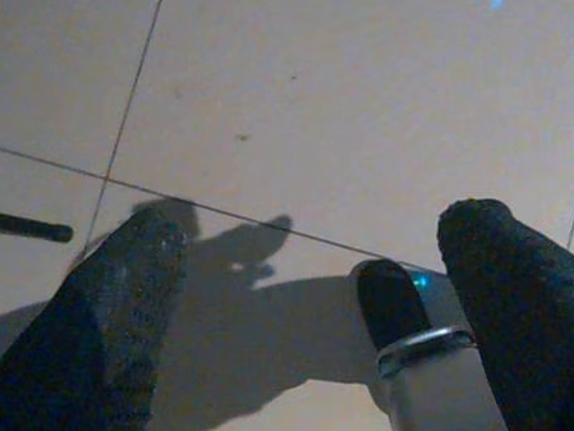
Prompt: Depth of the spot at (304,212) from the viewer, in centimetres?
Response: ~64.1 cm

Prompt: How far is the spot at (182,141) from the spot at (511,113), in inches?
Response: ~16.0 in

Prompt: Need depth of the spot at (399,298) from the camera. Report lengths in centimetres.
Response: ~60.8 cm

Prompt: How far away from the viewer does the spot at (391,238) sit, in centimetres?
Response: ~62.6 cm

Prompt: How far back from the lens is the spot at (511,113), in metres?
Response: ~0.611 m

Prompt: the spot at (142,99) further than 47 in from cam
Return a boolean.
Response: False

